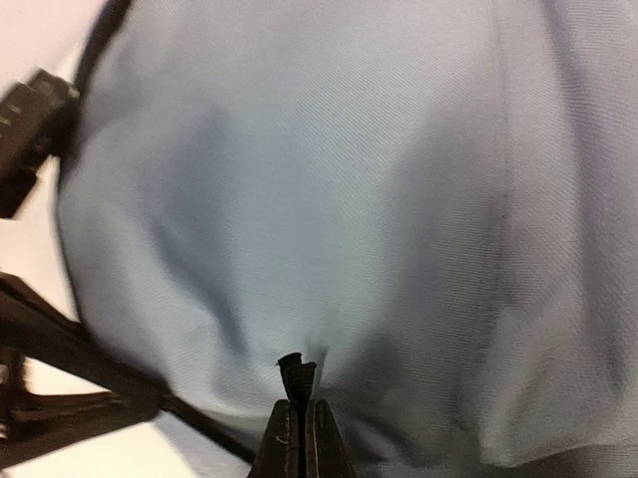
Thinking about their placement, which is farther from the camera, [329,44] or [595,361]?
[329,44]

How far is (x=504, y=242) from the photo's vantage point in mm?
89

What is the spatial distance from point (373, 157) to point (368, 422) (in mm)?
85

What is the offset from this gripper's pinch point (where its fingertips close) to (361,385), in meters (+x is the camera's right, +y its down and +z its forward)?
(0.013, -0.005, 0.006)

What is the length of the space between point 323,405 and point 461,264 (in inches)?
2.19

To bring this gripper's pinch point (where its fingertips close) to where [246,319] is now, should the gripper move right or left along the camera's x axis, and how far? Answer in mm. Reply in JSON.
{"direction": "left", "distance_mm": 24}

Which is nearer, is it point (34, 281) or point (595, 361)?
point (595, 361)

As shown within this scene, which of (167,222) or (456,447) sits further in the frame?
(167,222)

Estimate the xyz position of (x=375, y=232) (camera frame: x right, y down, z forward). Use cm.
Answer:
(1.9, -0.2, 10.2)

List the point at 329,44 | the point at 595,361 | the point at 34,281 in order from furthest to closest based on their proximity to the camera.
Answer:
the point at 34,281, the point at 329,44, the point at 595,361

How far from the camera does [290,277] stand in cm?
10.9

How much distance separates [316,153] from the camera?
0.111 m

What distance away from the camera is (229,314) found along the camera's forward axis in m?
0.112

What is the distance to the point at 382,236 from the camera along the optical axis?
0.333 ft

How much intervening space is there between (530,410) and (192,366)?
0.113 m

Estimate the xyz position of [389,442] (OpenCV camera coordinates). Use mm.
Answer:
(25, 66, 96)

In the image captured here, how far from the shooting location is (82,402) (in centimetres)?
9.2

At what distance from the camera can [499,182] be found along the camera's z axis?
92mm

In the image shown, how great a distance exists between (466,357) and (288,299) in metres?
0.058

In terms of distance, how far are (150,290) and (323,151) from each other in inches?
3.26

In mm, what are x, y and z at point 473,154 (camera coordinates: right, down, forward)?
(49, -26, 95)

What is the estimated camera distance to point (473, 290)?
9.2cm

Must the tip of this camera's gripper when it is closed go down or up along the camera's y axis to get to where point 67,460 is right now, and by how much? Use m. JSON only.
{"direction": "down", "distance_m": 0.075}

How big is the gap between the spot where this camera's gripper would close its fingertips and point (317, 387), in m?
0.008

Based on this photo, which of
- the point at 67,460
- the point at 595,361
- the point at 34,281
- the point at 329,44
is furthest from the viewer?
the point at 34,281

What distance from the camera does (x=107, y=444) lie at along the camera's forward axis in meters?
0.128

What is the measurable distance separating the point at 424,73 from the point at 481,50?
0.024 m
